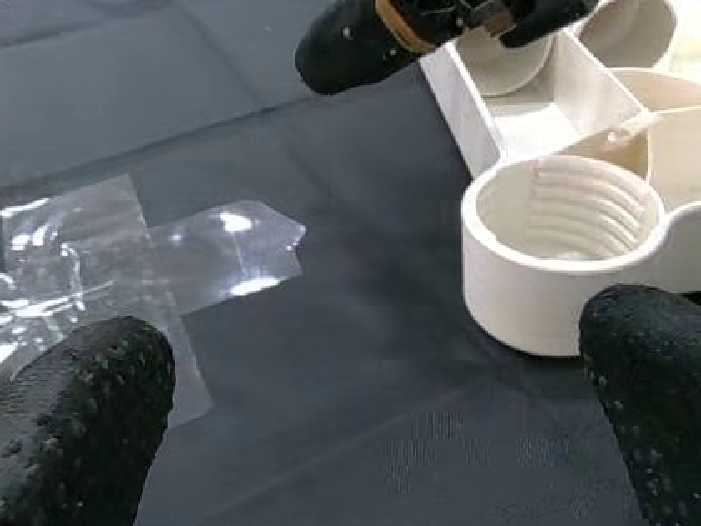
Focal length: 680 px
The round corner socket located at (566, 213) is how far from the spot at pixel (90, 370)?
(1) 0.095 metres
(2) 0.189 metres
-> 2
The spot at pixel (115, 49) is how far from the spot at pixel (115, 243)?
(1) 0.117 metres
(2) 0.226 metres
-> 2
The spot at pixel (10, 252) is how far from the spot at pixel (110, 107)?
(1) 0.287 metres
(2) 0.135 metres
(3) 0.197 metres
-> 2
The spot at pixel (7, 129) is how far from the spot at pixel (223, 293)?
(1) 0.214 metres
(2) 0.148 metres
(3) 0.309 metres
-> 1
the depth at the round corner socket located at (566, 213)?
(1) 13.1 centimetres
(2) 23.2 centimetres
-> 2
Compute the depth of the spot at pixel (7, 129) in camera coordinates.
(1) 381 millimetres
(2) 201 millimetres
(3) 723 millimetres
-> 1
